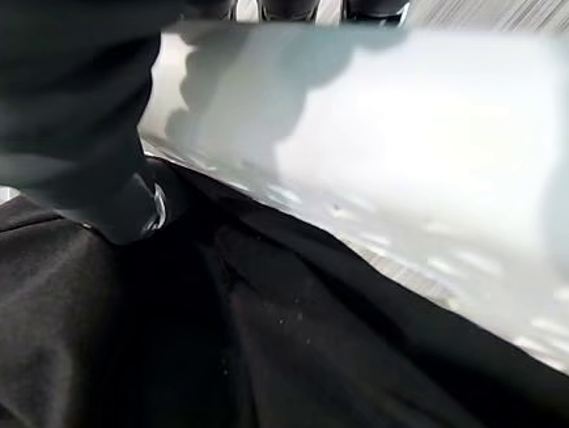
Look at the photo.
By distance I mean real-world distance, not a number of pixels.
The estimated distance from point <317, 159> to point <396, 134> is 2 cm.
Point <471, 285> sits 10 cm from the camera.
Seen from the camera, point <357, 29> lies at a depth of 10 cm.
